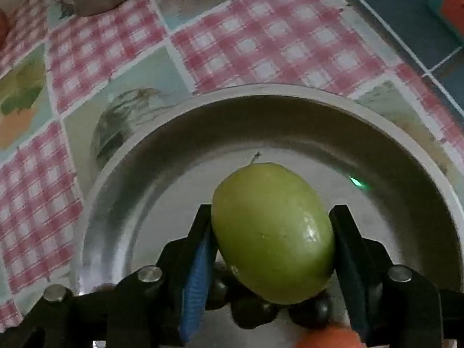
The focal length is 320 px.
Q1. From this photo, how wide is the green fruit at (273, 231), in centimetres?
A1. It's about 3.6cm across.

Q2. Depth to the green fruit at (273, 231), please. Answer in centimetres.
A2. Looks like 9.1cm.

